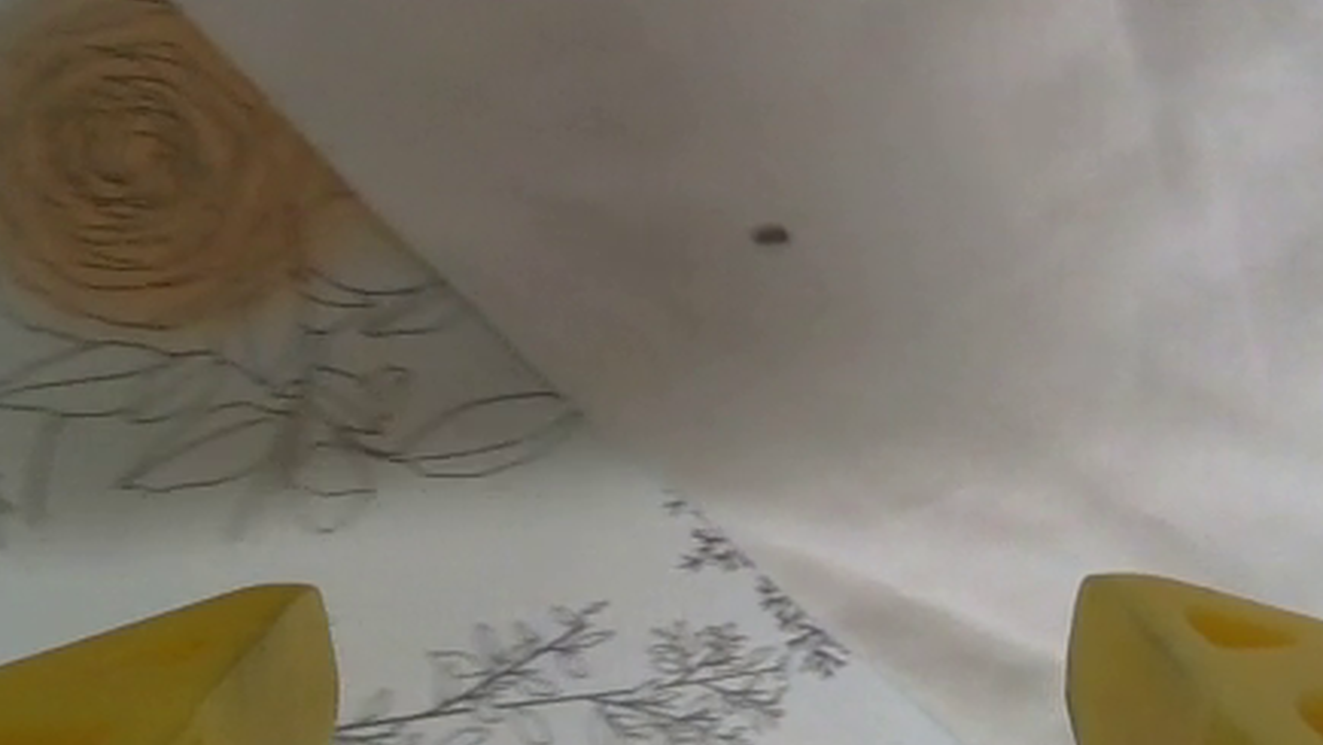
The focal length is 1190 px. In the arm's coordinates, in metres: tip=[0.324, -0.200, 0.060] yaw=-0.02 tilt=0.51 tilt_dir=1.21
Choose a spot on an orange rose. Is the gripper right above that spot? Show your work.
Orange rose: pixel (126, 153)
Going straight down, the gripper lands at: (630, 511)
Error right in the image ~ -0.055 m
Error up in the image ~ 0.041 m
Image right, in the arm's axes = (cos(yaw), sin(yaw)) = (cos(-0.02), sin(-0.02)) = (1.000, -0.020)
Image up, in the arm's axes = (-sin(yaw), cos(yaw)) = (0.020, 1.000)
Move = error right * image right + error up * image up = -0.055 * (1.000, -0.020) + 0.041 * (0.020, 1.000) = (-0.054, 0.042) m
Goal = tip + move = (0.324, -0.200) + (-0.054, 0.042) = (0.270, -0.158) m
Distance to move = sqrt((-0.054)**2 + 0.042**2) = 0.068 m
Lined up (within 0.02 m)? 0.068 >= 0.02, so no
